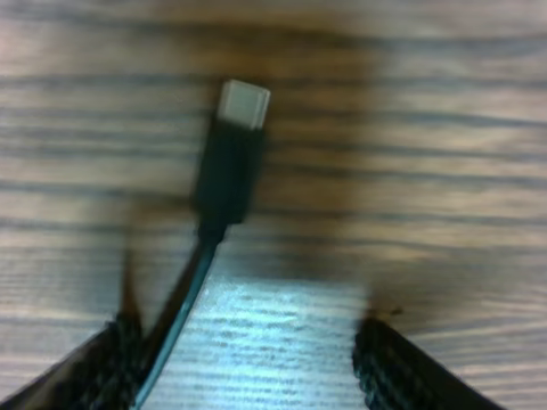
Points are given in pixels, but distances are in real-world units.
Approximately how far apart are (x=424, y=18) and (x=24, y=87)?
79 mm

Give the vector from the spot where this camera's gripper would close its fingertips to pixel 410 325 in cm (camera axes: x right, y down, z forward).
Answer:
(4.0, -0.3, 0.2)

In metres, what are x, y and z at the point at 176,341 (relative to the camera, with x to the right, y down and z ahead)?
(-0.026, 0.036, 0.097)

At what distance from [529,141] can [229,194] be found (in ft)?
0.21

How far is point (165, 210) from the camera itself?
0.08 meters

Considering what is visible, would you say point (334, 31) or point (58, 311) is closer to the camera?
point (334, 31)

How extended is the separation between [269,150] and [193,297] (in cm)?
4.2

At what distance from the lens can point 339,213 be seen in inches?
3.31

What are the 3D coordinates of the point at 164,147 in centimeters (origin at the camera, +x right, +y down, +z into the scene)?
(-2.3, -1.2, 7.7)

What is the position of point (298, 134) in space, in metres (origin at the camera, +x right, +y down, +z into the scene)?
(0.005, -0.015, 0.077)

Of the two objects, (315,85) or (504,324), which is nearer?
(315,85)

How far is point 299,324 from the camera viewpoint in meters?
0.10

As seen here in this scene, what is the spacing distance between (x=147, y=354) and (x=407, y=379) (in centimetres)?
6.6

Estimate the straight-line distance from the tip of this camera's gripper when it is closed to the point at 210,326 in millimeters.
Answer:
13

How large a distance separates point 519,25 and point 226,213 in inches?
2.68

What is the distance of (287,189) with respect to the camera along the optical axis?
0.08m

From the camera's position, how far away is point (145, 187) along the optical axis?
8.0 cm

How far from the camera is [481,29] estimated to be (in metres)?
0.07

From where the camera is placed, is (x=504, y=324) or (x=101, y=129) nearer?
(x=101, y=129)

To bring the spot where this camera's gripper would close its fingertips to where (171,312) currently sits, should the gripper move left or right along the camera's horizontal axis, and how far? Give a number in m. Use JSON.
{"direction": "left", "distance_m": 0.022}

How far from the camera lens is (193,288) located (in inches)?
3.58

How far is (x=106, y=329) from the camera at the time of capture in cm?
8.9

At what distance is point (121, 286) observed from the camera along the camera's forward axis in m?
0.09
